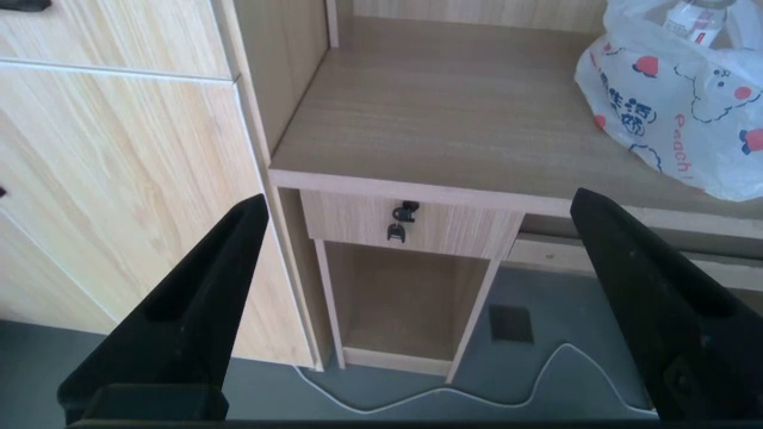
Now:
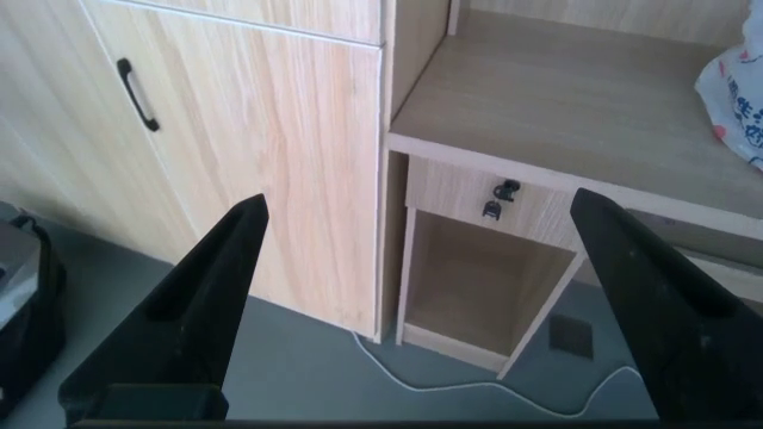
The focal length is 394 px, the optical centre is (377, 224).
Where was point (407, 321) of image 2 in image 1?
[345, 345]
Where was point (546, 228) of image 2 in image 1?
[455, 240]
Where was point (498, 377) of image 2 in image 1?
[447, 381]
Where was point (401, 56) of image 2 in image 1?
[266, 85]
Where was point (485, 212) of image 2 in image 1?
[390, 235]
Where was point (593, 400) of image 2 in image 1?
[538, 385]
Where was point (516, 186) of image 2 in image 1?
[415, 206]
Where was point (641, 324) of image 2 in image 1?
on the gripper
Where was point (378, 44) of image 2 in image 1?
[230, 78]
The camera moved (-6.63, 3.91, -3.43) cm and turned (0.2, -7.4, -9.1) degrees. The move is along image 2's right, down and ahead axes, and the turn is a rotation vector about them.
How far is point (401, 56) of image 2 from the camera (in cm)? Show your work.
Same point in image 1: (266, 85)
Lens distortion: small
Corrected for the turn = (266, 85) rotated by (-0.2, 7.4, 9.1) degrees = (342, 78)
Disparity in x = 342 - 401 = -59 px
Pixels from centre = 342 - 377 = -35 px
Depth = (focal length * move right - pixels from centre * move ahead) / disparity = (394 * (-6.63) - (-35) * (-3.43)) / (-59) = (-2612.22 - 120.05) / (-59) = -2732.27 / (-59) = 46.3 cm
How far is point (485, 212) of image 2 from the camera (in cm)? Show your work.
Same point in image 1: (390, 235)
Lens distortion: small
Corrected for the turn = (390, 235) rotated by (-0.2, 7.4, 9.1) degrees = (439, 243)
Disparity in x = 439 - 485 = -46 px
Pixels from centre = 439 - 377 = 62 px
Depth = (focal length * move right - pixels from centre * move ahead) / disparity = (394 * (-6.63) - 62 * (-3.43)) / (-46) = (-2612.22 - (-212.66)) / (-46) = -2399.56 / (-46) = 52.2 cm
